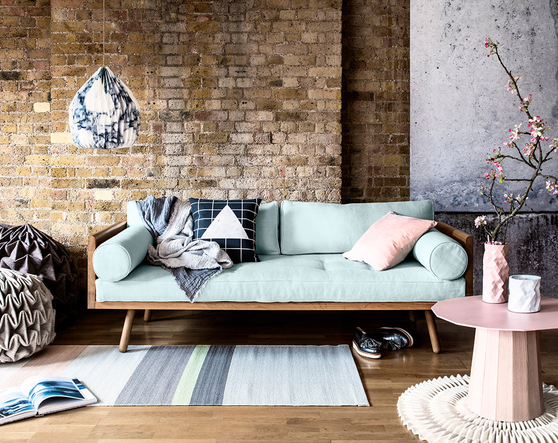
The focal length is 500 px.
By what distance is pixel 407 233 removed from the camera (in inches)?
115

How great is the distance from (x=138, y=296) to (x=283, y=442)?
3.93 ft

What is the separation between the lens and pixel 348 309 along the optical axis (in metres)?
2.76

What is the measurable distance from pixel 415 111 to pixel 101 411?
3048 millimetres

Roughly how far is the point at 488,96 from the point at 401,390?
2.54m

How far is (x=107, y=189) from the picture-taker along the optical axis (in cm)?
380

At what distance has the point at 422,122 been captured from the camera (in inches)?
156

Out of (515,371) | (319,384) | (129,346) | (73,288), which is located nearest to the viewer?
(515,371)

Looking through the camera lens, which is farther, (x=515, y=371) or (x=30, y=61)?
(x=30, y=61)

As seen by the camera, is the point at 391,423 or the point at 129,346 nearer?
the point at 391,423

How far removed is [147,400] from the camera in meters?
2.30

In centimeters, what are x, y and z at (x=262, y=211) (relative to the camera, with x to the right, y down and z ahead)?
(-11, -7, 342)

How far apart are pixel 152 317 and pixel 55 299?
65 centimetres

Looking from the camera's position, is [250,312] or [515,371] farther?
[250,312]

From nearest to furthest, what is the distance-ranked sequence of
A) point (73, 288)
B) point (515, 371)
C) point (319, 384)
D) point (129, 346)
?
point (515, 371), point (319, 384), point (129, 346), point (73, 288)

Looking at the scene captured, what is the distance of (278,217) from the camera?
3.45 m

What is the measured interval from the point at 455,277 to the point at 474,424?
0.90 meters

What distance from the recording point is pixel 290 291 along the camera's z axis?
2742 millimetres

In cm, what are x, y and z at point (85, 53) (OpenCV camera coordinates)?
(-142, -123, 370)

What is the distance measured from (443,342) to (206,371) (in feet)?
4.66

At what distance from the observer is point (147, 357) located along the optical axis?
2.78m

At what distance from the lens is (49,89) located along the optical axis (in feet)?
12.9

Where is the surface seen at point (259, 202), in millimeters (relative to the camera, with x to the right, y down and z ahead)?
(-129, -128, 3371)
